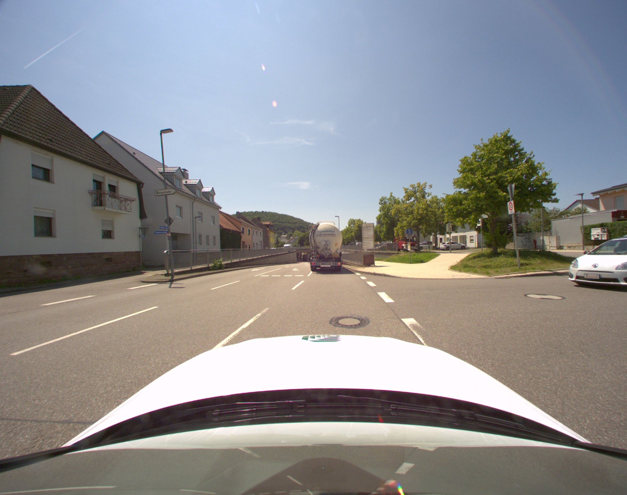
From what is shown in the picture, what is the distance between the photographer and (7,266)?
10558 millimetres

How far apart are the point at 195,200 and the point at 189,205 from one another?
5.21 ft

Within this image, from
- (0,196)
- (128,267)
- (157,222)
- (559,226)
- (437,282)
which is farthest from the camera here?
(559,226)

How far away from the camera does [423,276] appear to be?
39.9 feet

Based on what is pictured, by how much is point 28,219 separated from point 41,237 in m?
1.08

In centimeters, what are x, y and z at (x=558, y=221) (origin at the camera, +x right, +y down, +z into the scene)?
(2711, -279, 2639)

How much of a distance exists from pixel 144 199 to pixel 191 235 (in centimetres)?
633

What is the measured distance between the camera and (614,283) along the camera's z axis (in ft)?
20.9

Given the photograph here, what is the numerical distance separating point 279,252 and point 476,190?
40943mm

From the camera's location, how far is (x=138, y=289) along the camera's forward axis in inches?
393

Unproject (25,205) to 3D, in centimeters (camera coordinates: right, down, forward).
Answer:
(-1403, -195, 1125)

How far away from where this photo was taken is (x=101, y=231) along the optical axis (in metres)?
15.5

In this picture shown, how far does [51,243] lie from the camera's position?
12.4 m

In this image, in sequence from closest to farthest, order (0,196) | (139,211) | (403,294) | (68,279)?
(403,294), (0,196), (68,279), (139,211)

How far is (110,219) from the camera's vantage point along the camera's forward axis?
1621 cm

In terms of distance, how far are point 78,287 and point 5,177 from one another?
18.7 feet

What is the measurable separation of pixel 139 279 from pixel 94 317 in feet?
29.7

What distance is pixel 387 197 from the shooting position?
129 ft

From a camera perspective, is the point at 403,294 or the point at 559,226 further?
the point at 559,226

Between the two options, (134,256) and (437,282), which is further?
(134,256)

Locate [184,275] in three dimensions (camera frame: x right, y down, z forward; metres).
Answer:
(-8.43, 1.81, 14.82)

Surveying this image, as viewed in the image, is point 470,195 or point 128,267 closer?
point 470,195

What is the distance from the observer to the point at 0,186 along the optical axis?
10393 millimetres
